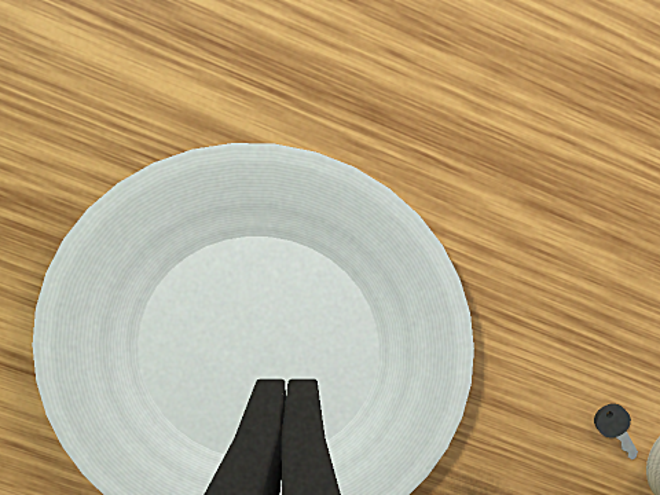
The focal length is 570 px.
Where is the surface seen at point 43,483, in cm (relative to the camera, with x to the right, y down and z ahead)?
(-16.1, 13.3, 32.5)

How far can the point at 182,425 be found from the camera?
0.314m

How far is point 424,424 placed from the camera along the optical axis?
30.5 cm

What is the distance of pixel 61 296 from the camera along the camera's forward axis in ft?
0.931

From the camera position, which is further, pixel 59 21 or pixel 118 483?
pixel 118 483

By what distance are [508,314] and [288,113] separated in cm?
15.7

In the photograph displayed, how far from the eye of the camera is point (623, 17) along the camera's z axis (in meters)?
0.274

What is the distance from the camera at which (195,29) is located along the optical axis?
27.2cm

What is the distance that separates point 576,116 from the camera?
0.932ft

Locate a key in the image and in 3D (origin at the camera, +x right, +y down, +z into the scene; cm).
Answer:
[616, 426], at (16.1, 10.1, 31.9)

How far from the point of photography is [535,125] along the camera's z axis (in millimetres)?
285

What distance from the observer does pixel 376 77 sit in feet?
0.914

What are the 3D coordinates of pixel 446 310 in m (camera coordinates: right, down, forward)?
(0.059, 0.032, 0.289)

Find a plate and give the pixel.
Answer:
[242,308]

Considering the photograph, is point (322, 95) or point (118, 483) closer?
point (322, 95)

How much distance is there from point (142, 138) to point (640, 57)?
0.812 feet

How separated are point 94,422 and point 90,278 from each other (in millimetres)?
79

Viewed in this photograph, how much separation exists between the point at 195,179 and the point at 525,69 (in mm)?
169
